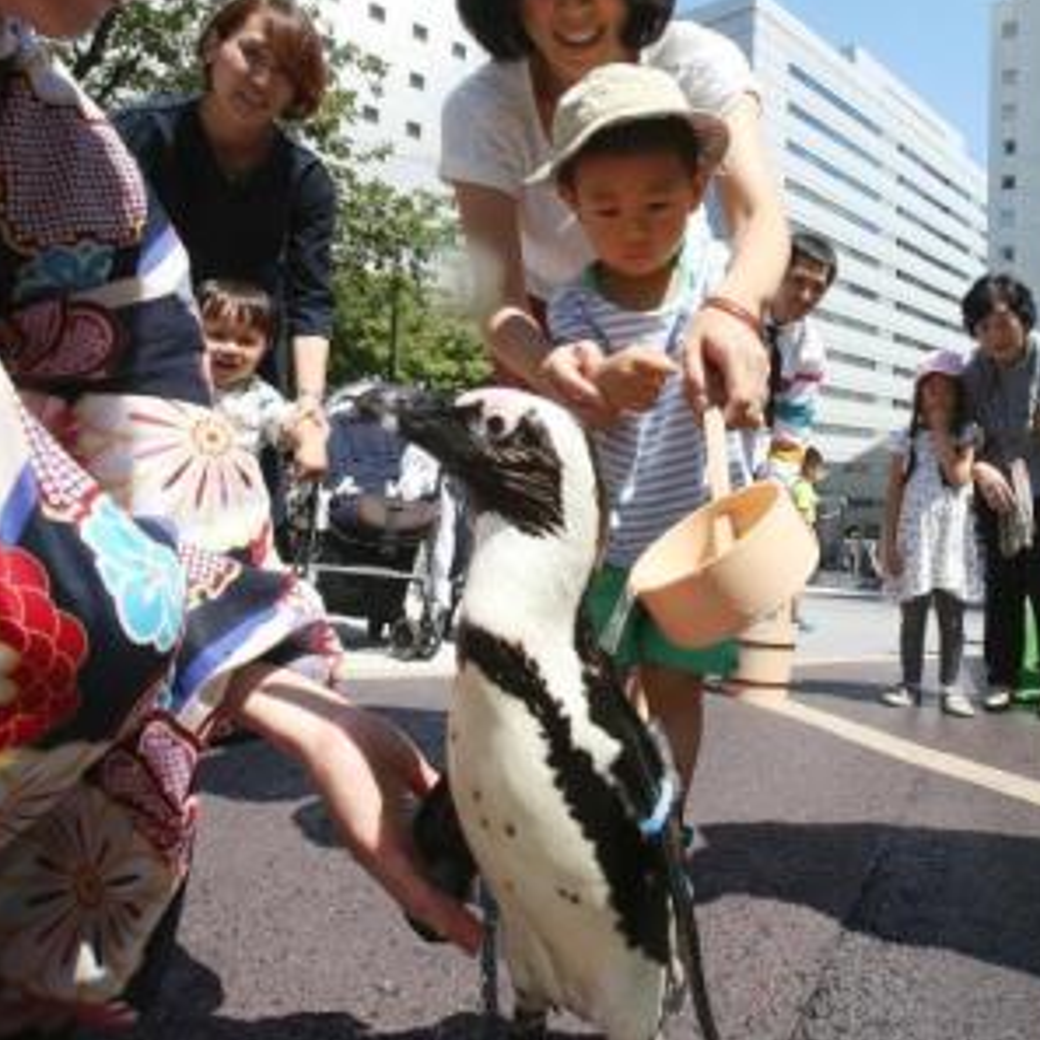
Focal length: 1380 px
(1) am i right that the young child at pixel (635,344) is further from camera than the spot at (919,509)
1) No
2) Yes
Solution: 1
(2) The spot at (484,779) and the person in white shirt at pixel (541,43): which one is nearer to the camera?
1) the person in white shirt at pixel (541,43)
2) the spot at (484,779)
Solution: 2
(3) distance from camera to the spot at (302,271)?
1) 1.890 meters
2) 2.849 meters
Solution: 2
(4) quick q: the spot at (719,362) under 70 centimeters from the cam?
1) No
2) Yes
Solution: 1
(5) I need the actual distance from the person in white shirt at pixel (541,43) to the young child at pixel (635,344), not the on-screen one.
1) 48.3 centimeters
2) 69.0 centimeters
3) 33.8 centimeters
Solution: 1
